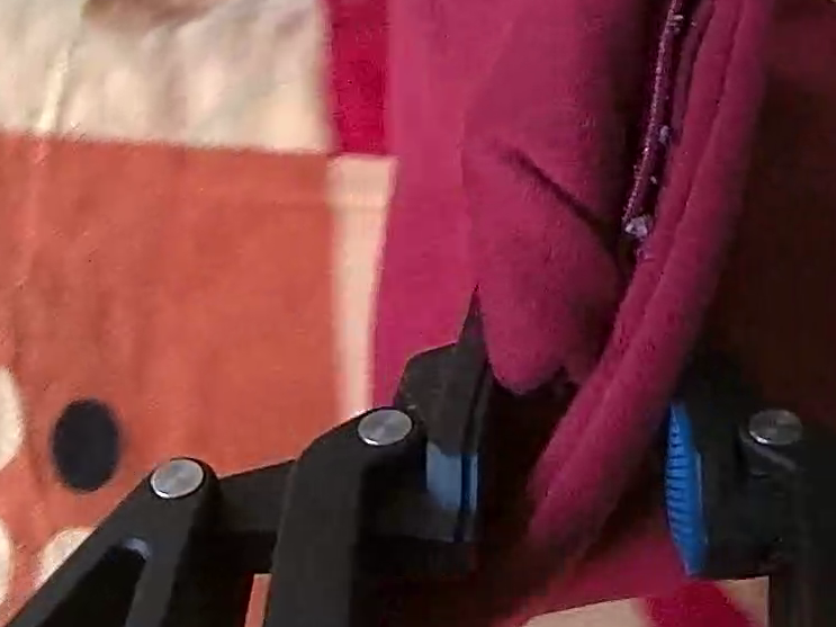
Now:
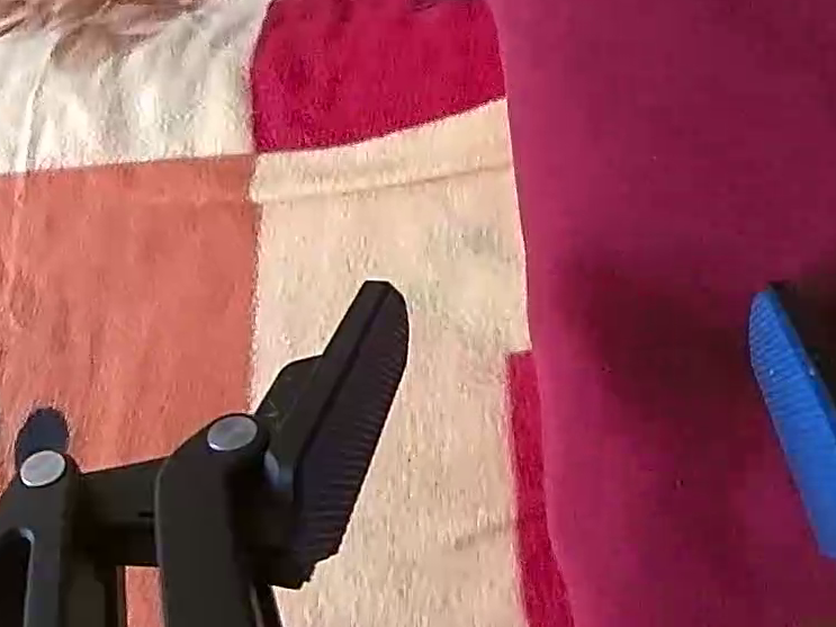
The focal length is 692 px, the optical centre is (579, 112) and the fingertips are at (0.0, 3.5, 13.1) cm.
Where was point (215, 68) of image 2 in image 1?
[285, 58]
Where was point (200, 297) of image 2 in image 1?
[273, 300]
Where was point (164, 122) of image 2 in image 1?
[229, 107]
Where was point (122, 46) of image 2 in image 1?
[170, 15]
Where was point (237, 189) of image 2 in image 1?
[311, 190]
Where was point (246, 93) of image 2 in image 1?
[325, 91]
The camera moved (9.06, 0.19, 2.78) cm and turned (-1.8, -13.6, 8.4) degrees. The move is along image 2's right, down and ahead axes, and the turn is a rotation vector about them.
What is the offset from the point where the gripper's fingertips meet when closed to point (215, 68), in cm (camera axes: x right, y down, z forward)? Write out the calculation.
In image 1: (285, 58)
Lens distortion: too large to triangulate
Estimated depth ≈ 25.3 cm
Right of the camera ≈ -14.8 cm
Down from the camera ≈ -1.8 cm
Offset = (right, down, depth) - fingertips = (-14.8, -1.8, 25.3) - (0.0, 3.5, 13.1) = (-14.8, -5.3, 12.2) cm
Between the fingers? no
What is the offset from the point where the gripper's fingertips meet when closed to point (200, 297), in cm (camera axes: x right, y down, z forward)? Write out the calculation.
In image 1: (273, 300)
Lens distortion: too large to triangulate
Estimated depth ≈ 20.8 cm
Right of the camera ≈ -13.1 cm
Down from the camera ≈ 6.4 cm
Offset = (right, down, depth) - fingertips = (-13.1, 6.4, 20.8) - (0.0, 3.5, 13.1) = (-13.1, 2.9, 7.7) cm
Between the fingers? no
